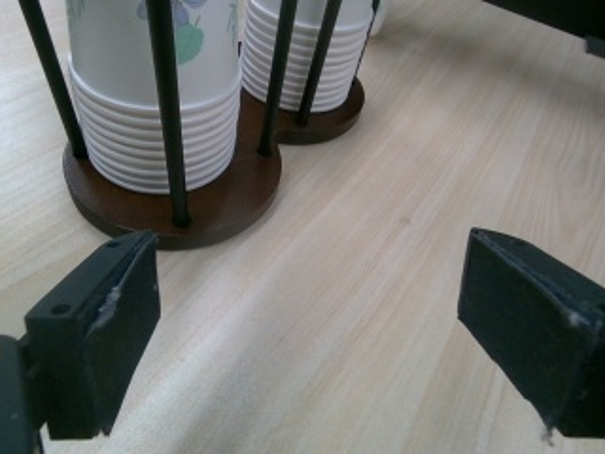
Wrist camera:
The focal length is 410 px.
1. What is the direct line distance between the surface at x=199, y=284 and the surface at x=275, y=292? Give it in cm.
3.3 centimetres
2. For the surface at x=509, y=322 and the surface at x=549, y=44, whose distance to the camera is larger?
The surface at x=549, y=44
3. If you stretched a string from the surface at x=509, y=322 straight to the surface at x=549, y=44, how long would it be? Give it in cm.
46.2 centimetres
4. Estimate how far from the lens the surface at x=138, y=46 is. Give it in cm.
13.5 centimetres
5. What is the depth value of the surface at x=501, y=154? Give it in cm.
28.7 centimetres
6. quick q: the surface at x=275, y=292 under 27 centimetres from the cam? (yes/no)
Yes
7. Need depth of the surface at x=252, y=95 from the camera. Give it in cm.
24.8 centimetres
